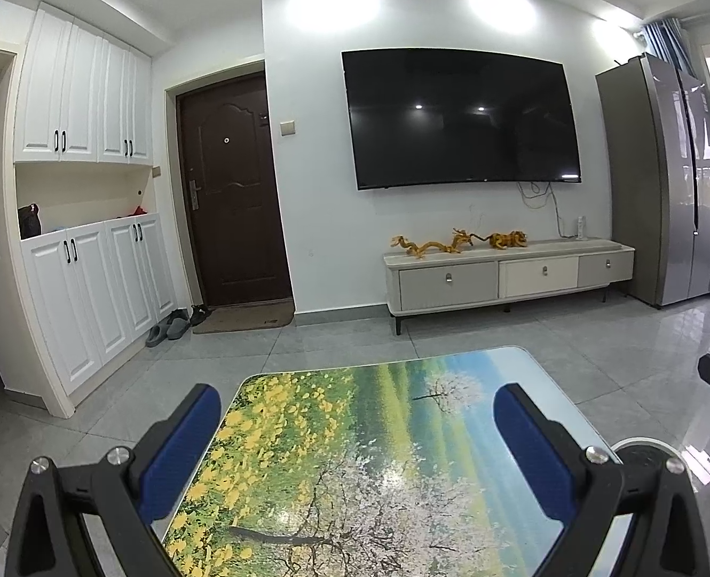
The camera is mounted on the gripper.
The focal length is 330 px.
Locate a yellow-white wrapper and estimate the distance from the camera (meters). I can't find the yellow-white wrapper in this picture.
